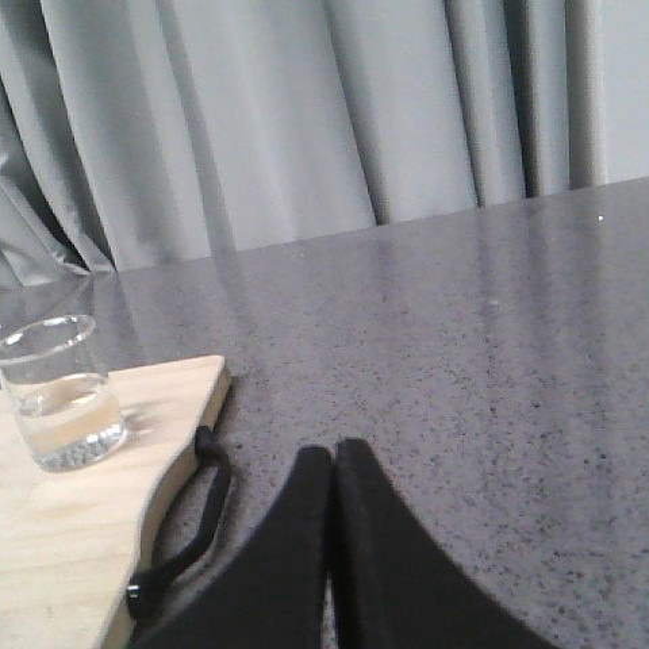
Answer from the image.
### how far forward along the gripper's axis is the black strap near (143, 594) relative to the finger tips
3.2 inches

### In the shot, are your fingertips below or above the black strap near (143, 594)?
above

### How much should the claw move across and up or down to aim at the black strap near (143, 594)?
left by 2.6 inches / down by 3.9 inches

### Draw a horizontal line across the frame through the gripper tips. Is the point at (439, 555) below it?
yes

